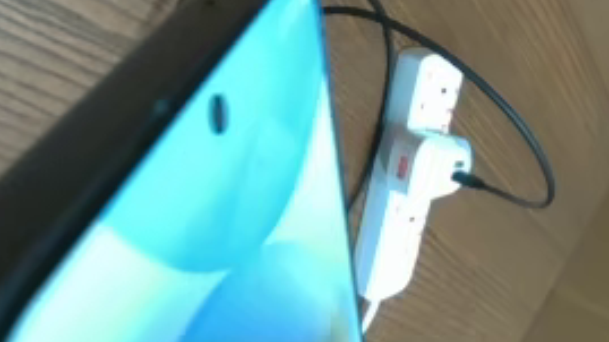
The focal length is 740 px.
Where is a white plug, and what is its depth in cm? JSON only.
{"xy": [424, 155], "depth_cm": 53.7}
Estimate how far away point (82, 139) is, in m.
0.049
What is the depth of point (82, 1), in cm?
36.3
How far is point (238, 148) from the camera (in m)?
0.066
